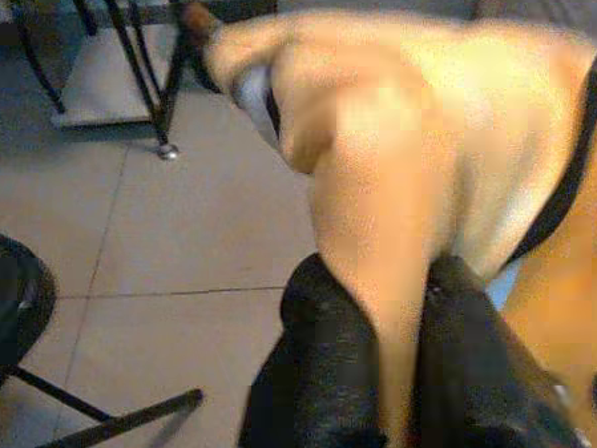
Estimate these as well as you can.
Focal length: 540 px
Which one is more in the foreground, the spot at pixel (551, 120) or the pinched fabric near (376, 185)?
The pinched fabric near (376, 185)
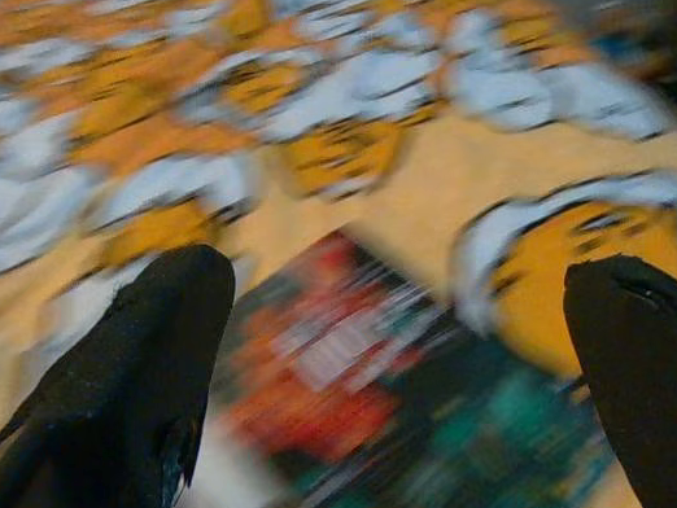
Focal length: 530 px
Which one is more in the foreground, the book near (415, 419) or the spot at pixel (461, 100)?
The book near (415, 419)
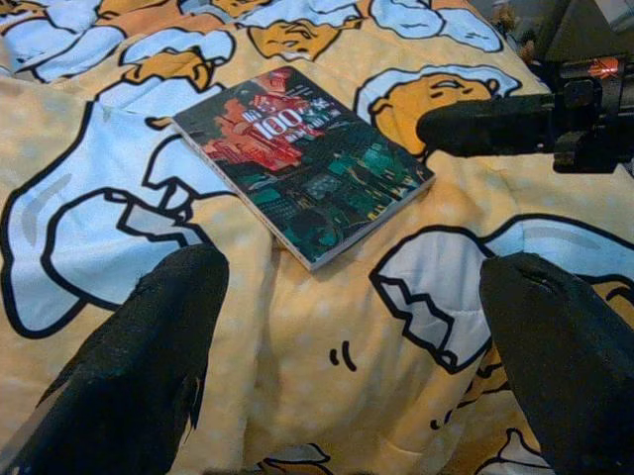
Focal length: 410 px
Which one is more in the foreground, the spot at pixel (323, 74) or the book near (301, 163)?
The book near (301, 163)
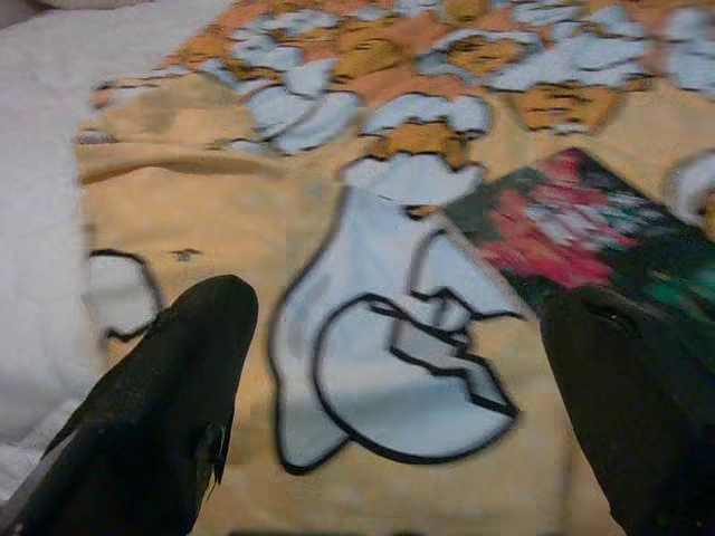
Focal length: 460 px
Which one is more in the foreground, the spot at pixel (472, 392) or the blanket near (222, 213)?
The spot at pixel (472, 392)
